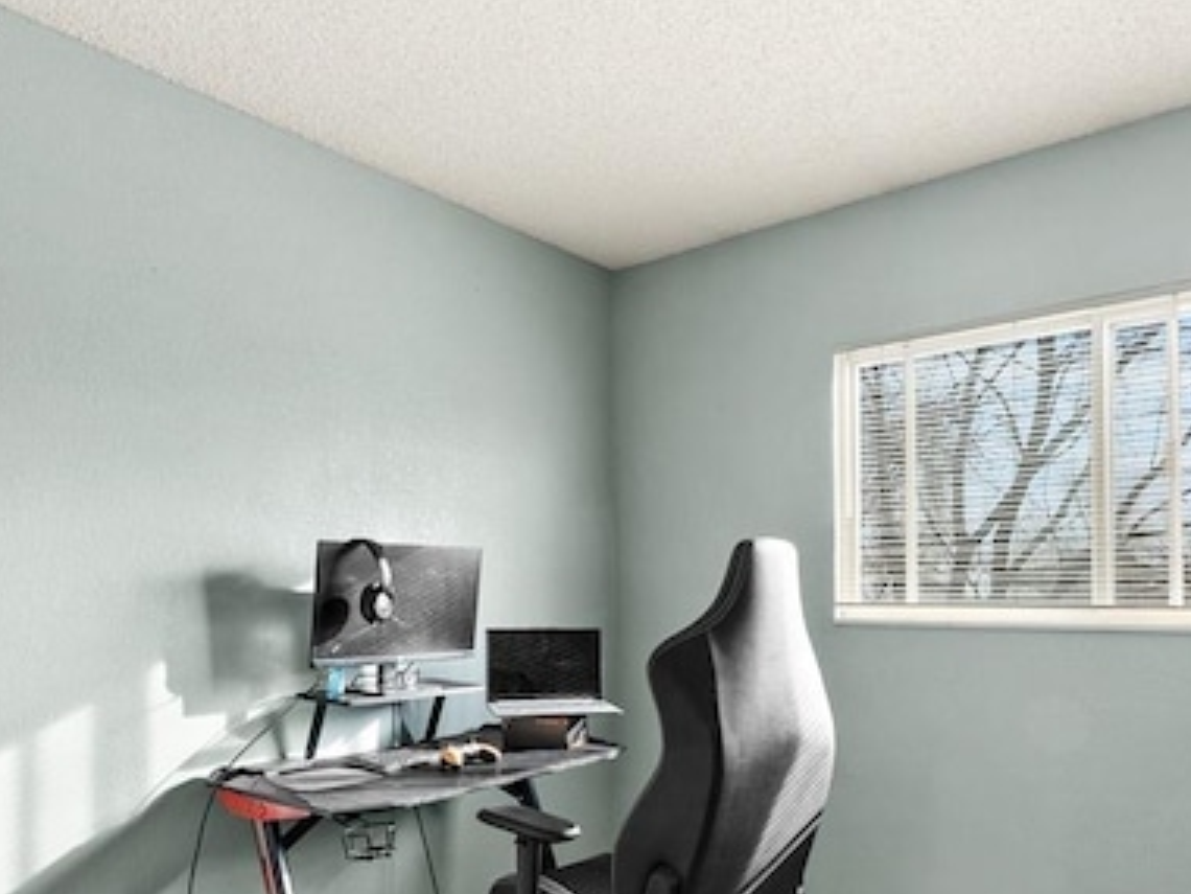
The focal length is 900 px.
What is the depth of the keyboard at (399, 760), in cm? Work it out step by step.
Edges: (349, 763), (441, 752)
Real size ≈ 26.5 cm
Size in the image = √((441 − 349)² + (763 − 752)²) = 93 px
Distance = focal length × real size / size in the image = 900 × 26.5 / 93 = 256.5 cm
